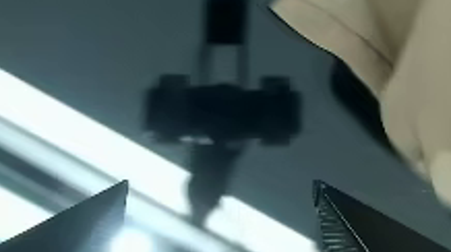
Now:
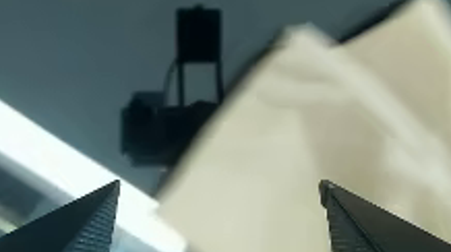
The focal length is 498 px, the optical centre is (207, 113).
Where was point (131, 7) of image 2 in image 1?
out of view
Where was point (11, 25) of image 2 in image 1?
out of view
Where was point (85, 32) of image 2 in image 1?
out of view
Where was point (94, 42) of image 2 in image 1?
out of view
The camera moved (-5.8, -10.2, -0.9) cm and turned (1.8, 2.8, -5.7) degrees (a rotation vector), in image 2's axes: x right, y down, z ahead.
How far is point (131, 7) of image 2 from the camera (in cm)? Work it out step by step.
Match in image 1: out of view, so can't triangulate
Estimated depth ~ 25.0 cm
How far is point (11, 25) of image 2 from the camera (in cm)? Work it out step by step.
Match in image 1: out of view, so can't triangulate
Estimated depth ~ 25.2 cm
